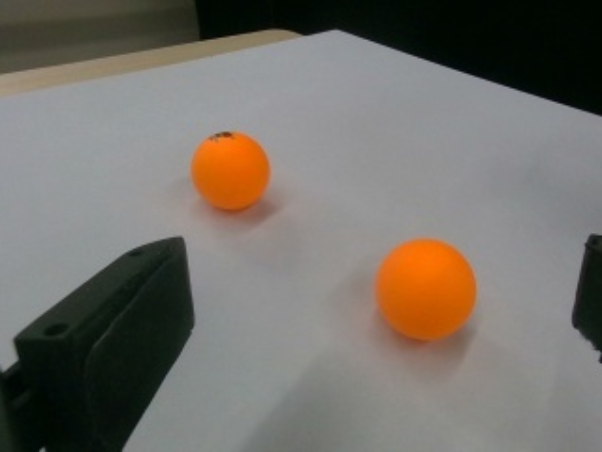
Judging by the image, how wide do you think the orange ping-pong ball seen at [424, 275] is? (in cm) approx. 4 centimeters
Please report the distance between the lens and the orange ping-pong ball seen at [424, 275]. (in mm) approx. 149 millimeters
